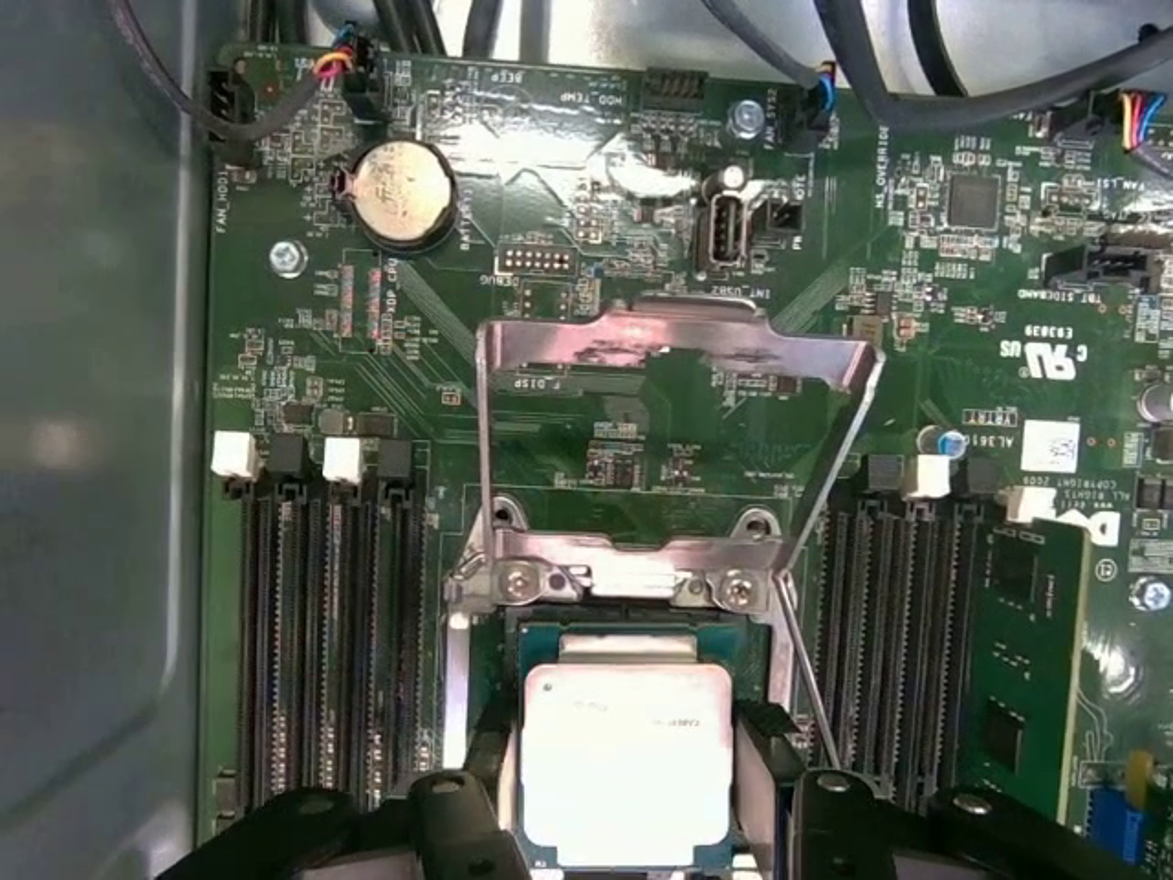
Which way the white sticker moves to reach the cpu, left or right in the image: left.
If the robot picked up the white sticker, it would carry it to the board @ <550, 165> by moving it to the left in the frame.
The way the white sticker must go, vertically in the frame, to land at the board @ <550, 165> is up.
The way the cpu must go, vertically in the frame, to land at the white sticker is up.
